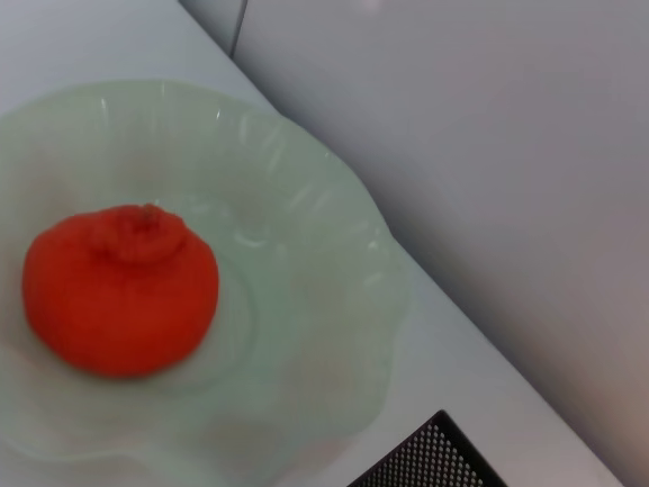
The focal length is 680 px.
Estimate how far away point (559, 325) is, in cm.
37.7
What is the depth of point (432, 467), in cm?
23.9
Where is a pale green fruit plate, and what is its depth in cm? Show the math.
Position in the image: (288, 371)
Opposite edges: (120, 454), (215, 92)
Span in pixels = √((215 - 120)² + (454 - 92)²) = 374 px
Actual span ≈ 18.9 cm
Distance from the camera = focal length × actual span / span in pixels = 680 × 18.9 / 374 = 34.4 cm
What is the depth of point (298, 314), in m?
0.367
